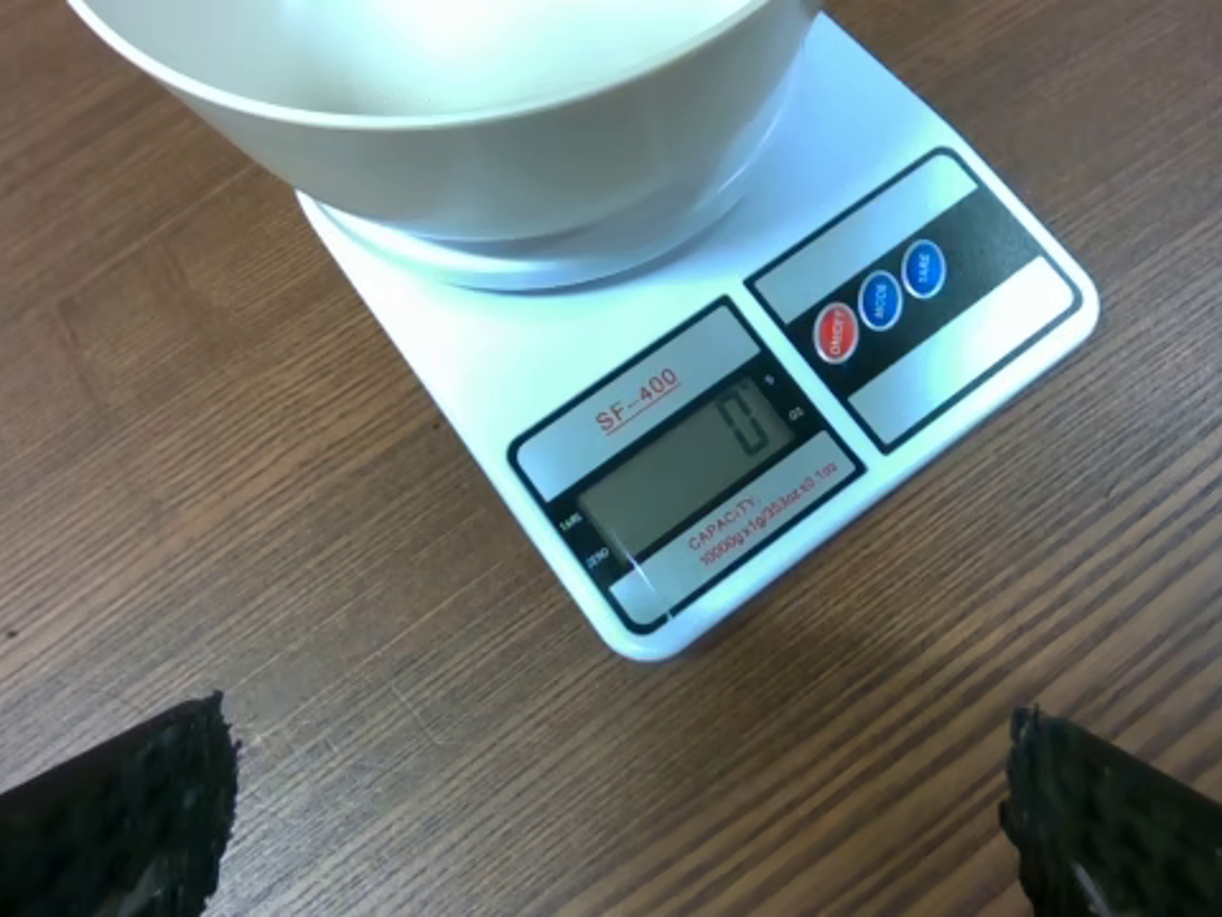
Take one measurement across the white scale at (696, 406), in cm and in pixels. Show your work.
Real span ≈ 15.0 cm
Edge pixels: (464, 442), (927, 109)
Apparent span = √((927 − 464)² + (442 − 109)²) = 570 px
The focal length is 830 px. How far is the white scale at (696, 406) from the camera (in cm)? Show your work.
Distance from the camera = focal length × real span / apparent span = 830 × 15.0 / 570 = 21.8 cm
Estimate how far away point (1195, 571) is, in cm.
20.1
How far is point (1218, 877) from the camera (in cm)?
6.5
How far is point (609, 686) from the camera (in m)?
0.202
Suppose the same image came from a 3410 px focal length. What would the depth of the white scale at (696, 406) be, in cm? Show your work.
Distance from the camera = focal length × real span / apparent span = 3410 × 15.0 / 570 = 89.7 cm
